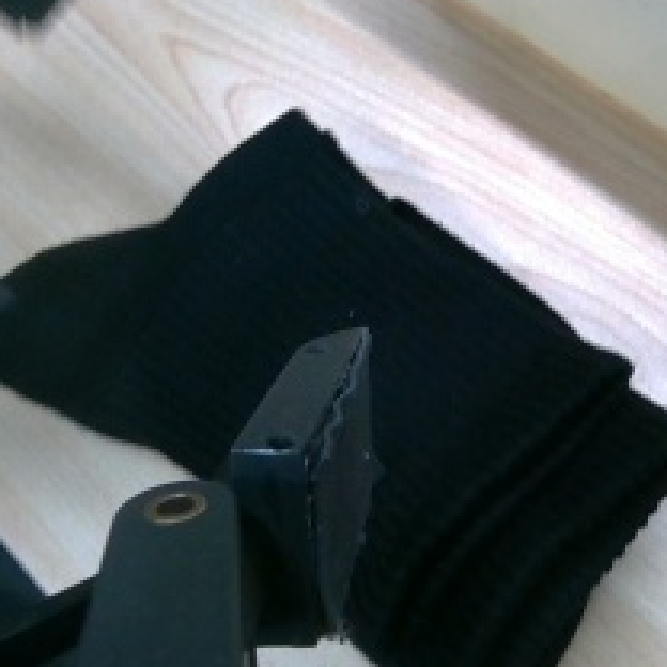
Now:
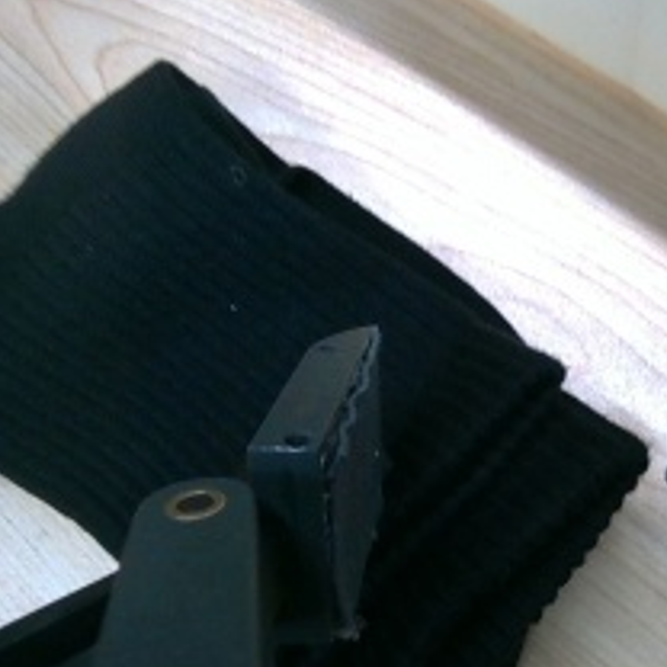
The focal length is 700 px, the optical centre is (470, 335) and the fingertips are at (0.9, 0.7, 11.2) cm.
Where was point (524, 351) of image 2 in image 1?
[593, 358]
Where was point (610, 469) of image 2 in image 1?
[657, 462]
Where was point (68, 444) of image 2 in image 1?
[217, 421]
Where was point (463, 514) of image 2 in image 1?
[537, 491]
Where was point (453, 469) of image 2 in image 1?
[531, 453]
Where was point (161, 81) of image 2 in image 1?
[294, 124]
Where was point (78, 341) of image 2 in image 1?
[224, 337]
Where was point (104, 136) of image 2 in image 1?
[250, 168]
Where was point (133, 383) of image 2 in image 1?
[267, 372]
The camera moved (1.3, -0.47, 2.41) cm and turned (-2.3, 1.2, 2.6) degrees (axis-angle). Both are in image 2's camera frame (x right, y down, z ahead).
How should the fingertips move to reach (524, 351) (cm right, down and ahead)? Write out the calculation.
Match in image 1: (593, 358)
Lens distortion: small
Without the rotation = (593, 358) rotated by (2.3, -1.2, -2.6) degrees = (578, 325)
Parallax in x = 578 - 524 = 54 px
Pixels from centre = 578 - 470 = 108 px
Depth = (focal length * move right - pixels from centre * move ahead) / parallax = (700 * 1.3 - 108 * 2.41) / 54 = (910 - 260.28) / 54 = 649.72 / 54 = 12.0 cm
Right of the camera = (x - centre x) * depth / focal length = (524 - 470) * 12.0 / 700 = 0.9 cm
Down from the camera = (y - centre y) * depth / focal length = (351 - 335) * 12.0 / 700 = 0.3 cm
From the fingertips = (right, down, depth) - fingertips = (0.9, 0.3, 12.0) - (0.9, 0.7, 11.2) = (0.0, -0.4, 0.8) cm
Would the fingertips close on that exact spot? maybe
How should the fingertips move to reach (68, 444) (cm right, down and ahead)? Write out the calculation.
Match in image 1: (217, 421)
Lens distortion: small
Without the rotation = (217, 421) rotated by (2.3, -1.2, -2.6) degrees = (205, 405)
Parallax in x = 205 - 68 = 137 px
Pixels from centre = 205 - 470 = -265 px
Depth = (focal length * move right - pixels from centre * move ahead) / parallax = (700 * 1.3 - (-265) * 2.41) / 137 = (910 - (-638.65)) / 137 = 1548.65 / 137 = 11.3 cm
Right of the camera = (x - centre x) * depth / focal length = (68 - 470) * 11.3 / 700 = -6.5 cm
Down from the camera = (y - centre y) * depth / focal length = (444 - 335) * 11.3 / 700 = 1.8 cm
From the fingertips = (right, down, depth) - fingertips = (-6.5, 1.8, 11.3) - (0.9, 0.7, 11.2) = (-7.4, 1.1, 0.1) cm
Would the fingertips close on that exact spot? no
